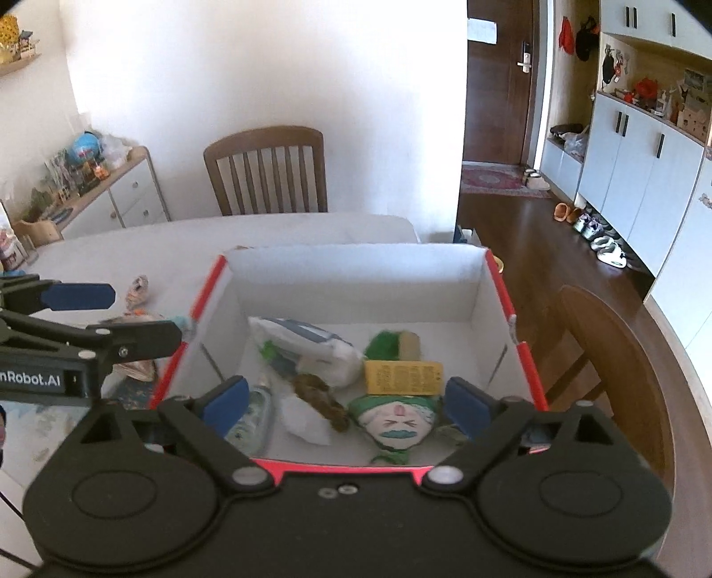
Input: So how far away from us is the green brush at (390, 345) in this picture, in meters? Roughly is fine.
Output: approx. 0.35 m
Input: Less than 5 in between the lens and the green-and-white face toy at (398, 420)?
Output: no
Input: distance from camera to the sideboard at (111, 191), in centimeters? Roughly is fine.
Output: approx. 91 cm
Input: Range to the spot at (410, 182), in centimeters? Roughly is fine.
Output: approx. 122 cm
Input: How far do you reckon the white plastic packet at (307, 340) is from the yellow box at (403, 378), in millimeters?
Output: approx. 91 mm
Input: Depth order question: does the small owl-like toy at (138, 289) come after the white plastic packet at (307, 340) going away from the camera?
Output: yes
